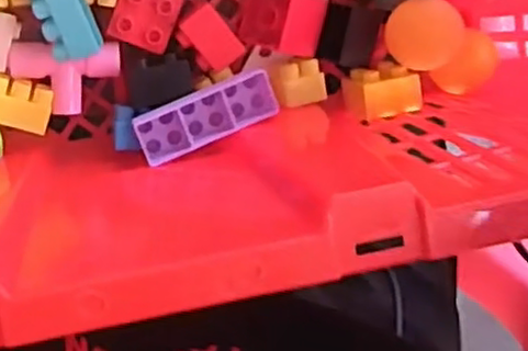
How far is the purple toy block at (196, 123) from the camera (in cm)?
37.7
